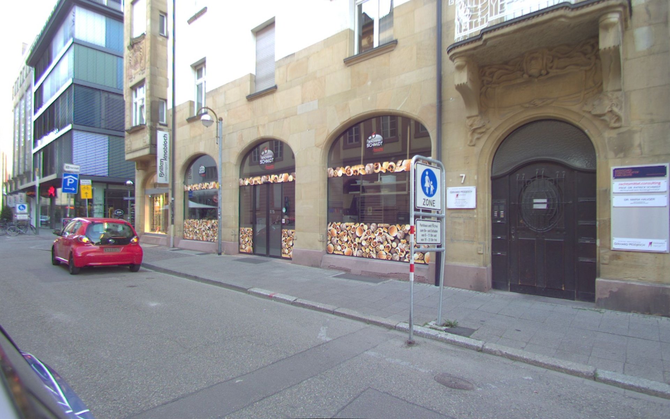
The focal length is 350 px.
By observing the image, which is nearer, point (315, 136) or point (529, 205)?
point (529, 205)

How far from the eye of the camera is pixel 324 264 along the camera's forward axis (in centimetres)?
890

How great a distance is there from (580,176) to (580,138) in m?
5.84

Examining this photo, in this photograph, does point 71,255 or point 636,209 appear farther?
point 71,255

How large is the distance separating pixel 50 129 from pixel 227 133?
28936mm

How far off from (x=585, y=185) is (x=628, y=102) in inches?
50.1

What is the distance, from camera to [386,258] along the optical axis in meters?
7.94

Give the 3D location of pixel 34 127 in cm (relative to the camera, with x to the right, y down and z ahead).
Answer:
(-3050, -804, 3589)

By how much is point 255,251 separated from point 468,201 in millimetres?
7193

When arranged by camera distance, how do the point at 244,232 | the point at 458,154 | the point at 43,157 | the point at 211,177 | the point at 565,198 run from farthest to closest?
the point at 43,157 → the point at 211,177 → the point at 244,232 → the point at 458,154 → the point at 565,198

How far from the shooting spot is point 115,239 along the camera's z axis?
927cm

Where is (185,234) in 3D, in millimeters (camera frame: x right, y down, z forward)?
(-6007, 1050, 14500)

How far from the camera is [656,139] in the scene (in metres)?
4.83

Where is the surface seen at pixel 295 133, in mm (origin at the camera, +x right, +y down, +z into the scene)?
(-973, -2030, 9763)

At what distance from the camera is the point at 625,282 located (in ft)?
16.3

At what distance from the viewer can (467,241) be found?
21.4 ft

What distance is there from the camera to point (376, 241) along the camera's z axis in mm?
8138

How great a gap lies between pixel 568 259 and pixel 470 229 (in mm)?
1577

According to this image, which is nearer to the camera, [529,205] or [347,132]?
[529,205]

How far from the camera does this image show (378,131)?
9.89 m

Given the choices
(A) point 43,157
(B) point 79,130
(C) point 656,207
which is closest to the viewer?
(C) point 656,207

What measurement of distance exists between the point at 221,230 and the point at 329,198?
16.0 feet

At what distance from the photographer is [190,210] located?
14963 mm
